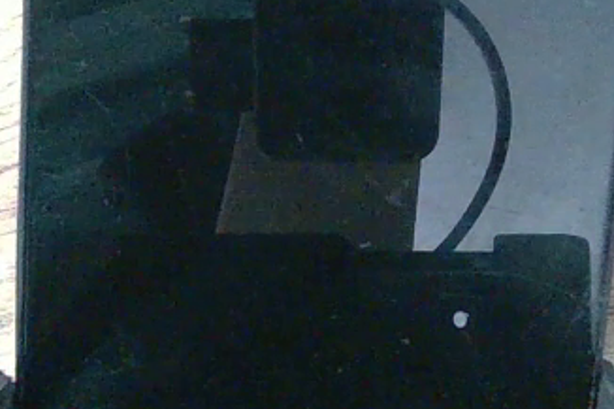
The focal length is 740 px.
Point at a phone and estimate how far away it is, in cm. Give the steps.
Pixel: (324, 89)
Opposite edges: (19, 224), (612, 239)
Size in the image = √((612 - 19)² + (239 - 224)²) = 593 px
True size ≈ 7.0 cm
Distance = focal length × true size / size in the image = 740 × 7.0 / 593 = 8.7 cm
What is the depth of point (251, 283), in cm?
8.7
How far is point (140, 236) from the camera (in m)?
0.087
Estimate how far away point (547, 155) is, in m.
0.086
